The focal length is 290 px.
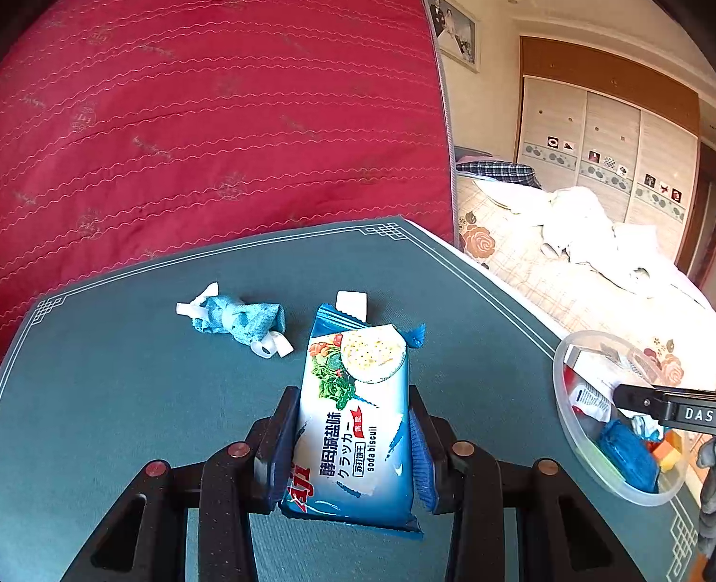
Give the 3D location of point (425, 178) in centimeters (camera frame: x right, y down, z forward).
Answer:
(18.6, -31.7, 76.4)

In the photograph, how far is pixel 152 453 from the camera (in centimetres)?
16.1

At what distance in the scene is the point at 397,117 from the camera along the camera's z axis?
677 mm

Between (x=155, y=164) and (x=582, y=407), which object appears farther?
(x=155, y=164)

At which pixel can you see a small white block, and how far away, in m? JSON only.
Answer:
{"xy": [352, 302], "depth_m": 0.293}

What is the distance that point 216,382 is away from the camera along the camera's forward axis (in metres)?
0.23

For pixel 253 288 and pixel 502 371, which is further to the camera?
pixel 253 288

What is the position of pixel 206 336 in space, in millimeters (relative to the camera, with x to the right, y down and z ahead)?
(-161, 45, 278)

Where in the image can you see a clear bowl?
(588, 463)

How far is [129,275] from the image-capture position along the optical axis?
0.37 metres

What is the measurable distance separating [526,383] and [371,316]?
18.4cm

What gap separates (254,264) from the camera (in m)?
0.41

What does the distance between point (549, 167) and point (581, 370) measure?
3.63 metres

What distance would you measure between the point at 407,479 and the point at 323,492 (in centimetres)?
2.9

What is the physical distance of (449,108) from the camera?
0.76 m

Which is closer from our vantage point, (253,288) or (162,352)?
(162,352)

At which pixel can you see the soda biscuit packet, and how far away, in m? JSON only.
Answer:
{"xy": [356, 411], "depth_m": 0.100}

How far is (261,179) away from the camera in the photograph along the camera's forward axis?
0.56 m

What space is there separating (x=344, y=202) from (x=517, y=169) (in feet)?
2.94

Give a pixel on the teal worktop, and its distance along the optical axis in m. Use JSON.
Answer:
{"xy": [115, 411], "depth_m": 0.182}

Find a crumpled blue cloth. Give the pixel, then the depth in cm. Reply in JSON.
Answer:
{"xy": [238, 323], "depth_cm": 25.3}

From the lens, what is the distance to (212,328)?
271 mm
